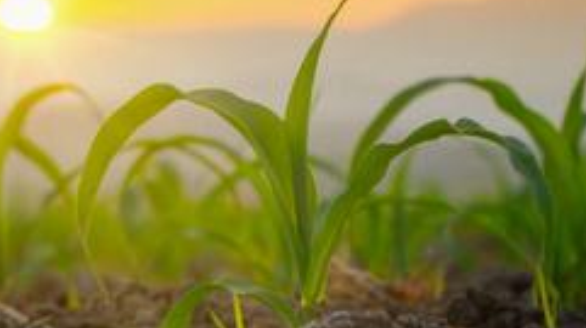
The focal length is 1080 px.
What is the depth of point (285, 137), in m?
0.617
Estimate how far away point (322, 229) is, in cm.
61.4
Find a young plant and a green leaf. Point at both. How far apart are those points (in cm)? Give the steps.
Young plant: pixel (283, 183), depth: about 62.3 cm
Green leaf: pixel (305, 112), depth: about 62.1 cm
Offset across the image: about 4.2 cm
Depth offset = 62.3 - 62.1 = 0.2 cm
Total distance = sqrt(offset across the image^2 + depth offset^2) = sqrt(4.2^2 + 0.2^2) = 4.2 cm
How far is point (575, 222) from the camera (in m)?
0.778
